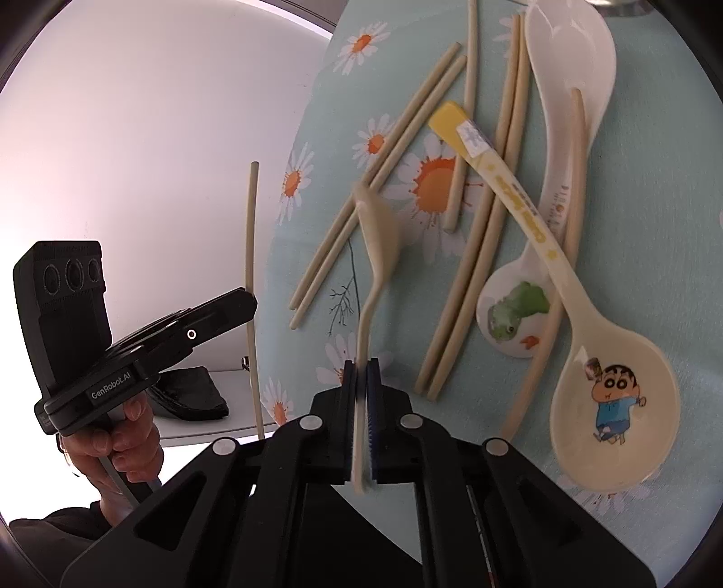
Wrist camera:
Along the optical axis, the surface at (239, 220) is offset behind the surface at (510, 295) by 111 cm.
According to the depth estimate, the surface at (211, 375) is 134 cm from the camera.
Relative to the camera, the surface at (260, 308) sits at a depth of 23 cm.
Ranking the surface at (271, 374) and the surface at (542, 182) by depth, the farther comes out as the surface at (271, 374).
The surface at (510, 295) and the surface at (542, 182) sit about 4 cm from each other.
